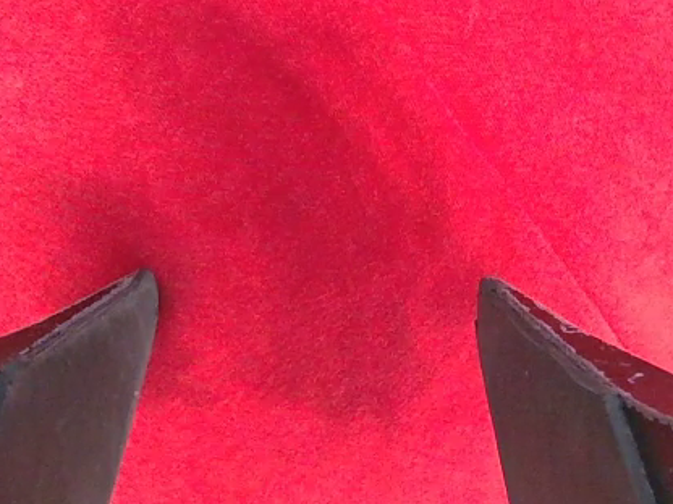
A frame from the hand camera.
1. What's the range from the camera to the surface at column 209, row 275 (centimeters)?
15.5 centimeters
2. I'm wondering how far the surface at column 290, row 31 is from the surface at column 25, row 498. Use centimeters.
10.0 centimeters
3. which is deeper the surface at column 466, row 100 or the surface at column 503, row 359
the surface at column 466, row 100
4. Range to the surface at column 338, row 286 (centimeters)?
16.4 centimeters
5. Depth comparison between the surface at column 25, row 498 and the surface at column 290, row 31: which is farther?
the surface at column 290, row 31
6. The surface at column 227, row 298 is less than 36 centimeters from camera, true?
yes
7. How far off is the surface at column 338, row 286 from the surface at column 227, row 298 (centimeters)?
2.8 centimeters
